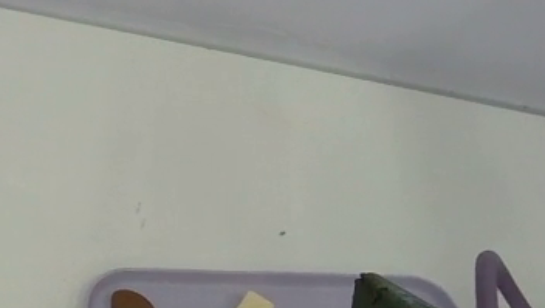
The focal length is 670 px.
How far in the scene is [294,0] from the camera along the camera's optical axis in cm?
74.0

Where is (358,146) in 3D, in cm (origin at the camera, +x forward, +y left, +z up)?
(69.7, -8.3, 0.7)

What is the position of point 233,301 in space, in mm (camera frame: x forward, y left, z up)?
(519, 32, -115)

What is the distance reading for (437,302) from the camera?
58.5 centimetres

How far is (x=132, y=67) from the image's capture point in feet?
2.233

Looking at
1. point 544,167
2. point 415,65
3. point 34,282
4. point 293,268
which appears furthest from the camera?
point 415,65

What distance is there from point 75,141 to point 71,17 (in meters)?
0.201

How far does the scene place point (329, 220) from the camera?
2.012ft

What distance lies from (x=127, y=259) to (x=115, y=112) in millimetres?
170

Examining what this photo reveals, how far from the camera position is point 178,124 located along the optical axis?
64.3 centimetres

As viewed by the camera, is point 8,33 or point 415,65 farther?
point 415,65

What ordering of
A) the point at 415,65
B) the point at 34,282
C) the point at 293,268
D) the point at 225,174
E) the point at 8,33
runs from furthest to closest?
the point at 415,65, the point at 8,33, the point at 225,174, the point at 293,268, the point at 34,282

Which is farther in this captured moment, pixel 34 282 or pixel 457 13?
pixel 457 13

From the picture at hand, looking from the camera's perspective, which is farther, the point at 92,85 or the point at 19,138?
the point at 92,85

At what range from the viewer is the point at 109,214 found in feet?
1.779

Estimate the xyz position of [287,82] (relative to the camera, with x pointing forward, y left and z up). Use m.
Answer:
(0.736, -0.012, 0.075)

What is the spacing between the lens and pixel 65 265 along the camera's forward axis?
496 millimetres

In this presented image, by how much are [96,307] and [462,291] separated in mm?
316

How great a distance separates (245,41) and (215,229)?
27.8 cm

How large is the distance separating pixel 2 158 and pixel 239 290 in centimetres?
23.1

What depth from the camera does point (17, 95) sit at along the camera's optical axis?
0.607 meters

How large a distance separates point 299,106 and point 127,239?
260 mm

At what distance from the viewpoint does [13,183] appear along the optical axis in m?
0.534
